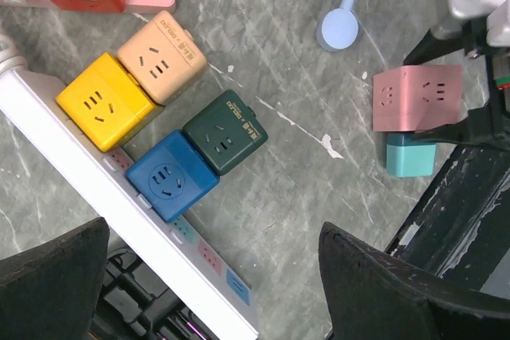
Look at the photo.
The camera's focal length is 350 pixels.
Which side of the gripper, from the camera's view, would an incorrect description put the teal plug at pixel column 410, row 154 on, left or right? Left
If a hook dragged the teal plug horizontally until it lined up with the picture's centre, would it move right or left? Left
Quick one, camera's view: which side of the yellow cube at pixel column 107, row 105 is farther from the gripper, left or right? Left
